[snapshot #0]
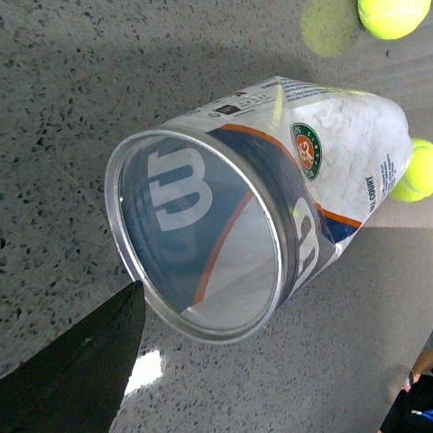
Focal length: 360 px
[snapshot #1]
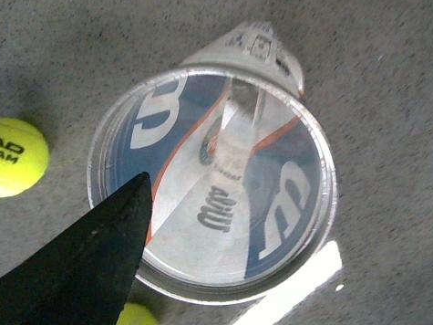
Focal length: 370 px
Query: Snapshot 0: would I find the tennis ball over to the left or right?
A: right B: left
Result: A
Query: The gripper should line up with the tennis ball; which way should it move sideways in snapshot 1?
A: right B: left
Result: B
